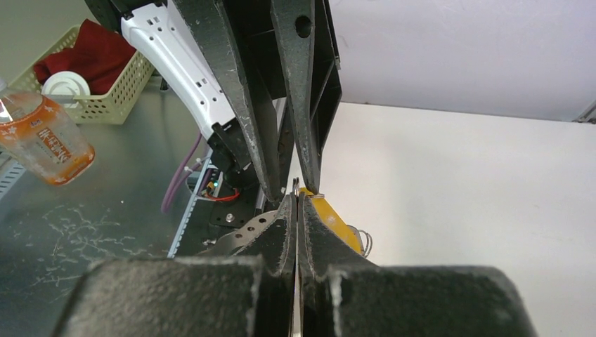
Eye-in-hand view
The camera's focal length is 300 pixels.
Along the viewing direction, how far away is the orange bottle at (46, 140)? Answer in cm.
48.2 centimeters
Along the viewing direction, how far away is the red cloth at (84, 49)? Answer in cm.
69.7 centimeters
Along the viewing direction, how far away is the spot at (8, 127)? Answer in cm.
43.9 centimeters
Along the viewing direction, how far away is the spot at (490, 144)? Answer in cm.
62.9 centimeters
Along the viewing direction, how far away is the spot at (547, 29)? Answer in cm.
58.2 centimeters
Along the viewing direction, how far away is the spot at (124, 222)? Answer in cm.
50.3 centimeters
